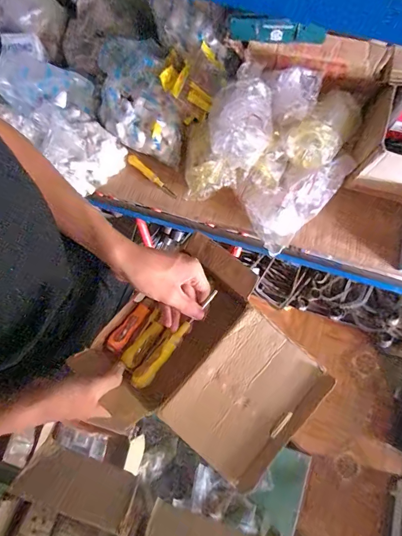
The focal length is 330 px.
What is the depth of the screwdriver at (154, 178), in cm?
76.0
